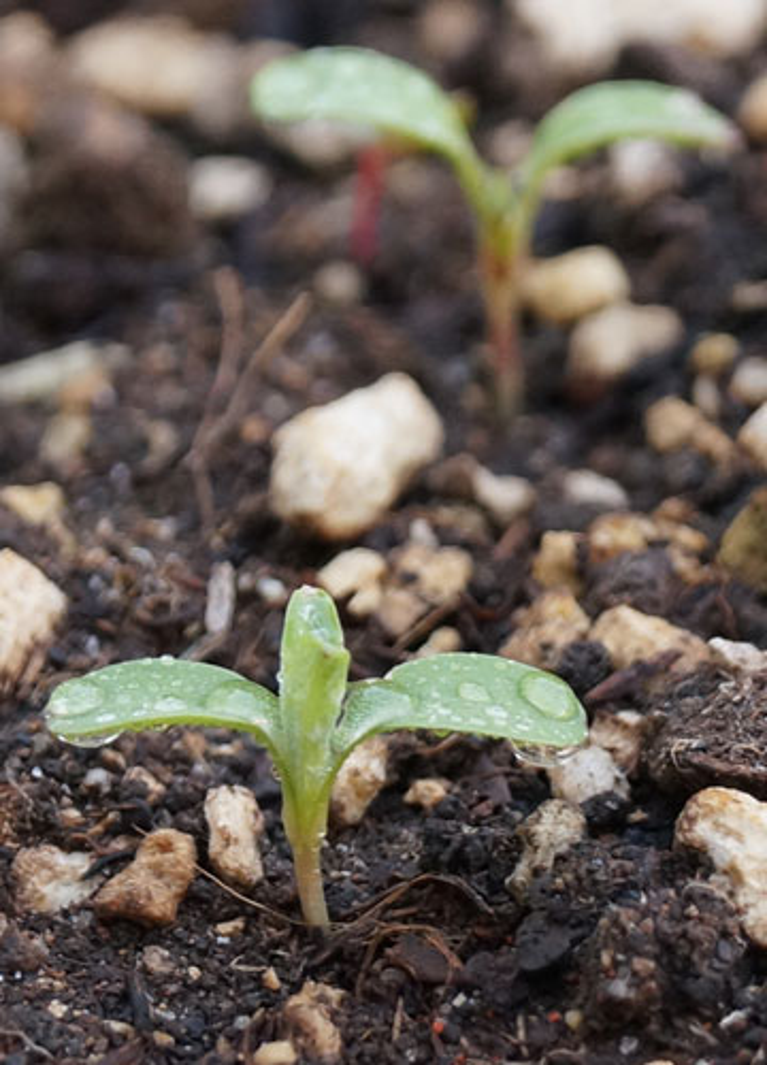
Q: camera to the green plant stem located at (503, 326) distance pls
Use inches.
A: 6.0 in.
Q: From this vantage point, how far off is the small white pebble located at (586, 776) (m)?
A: 0.121 m.
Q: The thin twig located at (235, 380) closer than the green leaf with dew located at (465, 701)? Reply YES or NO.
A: NO.
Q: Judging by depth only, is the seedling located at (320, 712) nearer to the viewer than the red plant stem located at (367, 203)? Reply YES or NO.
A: YES.
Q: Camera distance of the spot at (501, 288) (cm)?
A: 15.2 cm.
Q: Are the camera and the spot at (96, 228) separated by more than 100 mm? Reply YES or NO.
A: YES.
